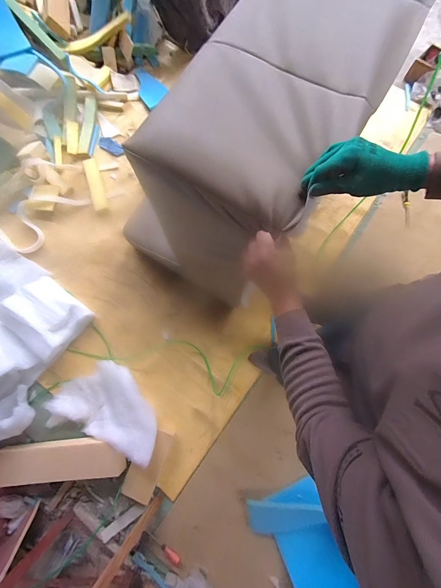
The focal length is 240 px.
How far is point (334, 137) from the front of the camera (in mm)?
460

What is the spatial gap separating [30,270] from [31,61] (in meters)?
1.371

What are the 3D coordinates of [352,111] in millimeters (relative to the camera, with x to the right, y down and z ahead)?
(251, -349, 464)

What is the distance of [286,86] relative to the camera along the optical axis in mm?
473

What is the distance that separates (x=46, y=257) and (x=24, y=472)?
1.124 metres

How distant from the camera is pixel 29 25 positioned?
61.93 inches

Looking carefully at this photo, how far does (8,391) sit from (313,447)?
1607mm

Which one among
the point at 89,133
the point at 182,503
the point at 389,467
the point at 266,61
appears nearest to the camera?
the point at 389,467

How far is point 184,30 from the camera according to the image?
5.861 feet

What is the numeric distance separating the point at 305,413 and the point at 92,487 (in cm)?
147.6

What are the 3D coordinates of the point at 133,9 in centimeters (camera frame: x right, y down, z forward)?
(-58.0, -190.3, 162.6)

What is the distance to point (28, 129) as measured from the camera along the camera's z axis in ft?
5.235

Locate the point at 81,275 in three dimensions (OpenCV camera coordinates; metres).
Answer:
(-0.832, -0.111, 1.455)

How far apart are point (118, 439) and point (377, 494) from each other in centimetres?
126.2

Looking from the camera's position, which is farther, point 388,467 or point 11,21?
point 11,21

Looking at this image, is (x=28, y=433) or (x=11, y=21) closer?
(x=28, y=433)

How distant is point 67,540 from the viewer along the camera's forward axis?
3.366ft

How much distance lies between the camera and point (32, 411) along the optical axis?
1192 millimetres

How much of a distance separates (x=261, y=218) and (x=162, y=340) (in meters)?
1.089

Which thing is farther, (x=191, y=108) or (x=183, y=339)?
(x=183, y=339)

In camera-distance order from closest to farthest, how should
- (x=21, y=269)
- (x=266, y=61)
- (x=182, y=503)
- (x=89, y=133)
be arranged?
(x=266, y=61) → (x=182, y=503) → (x=21, y=269) → (x=89, y=133)

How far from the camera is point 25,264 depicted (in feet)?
4.711

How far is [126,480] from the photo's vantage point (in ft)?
3.938
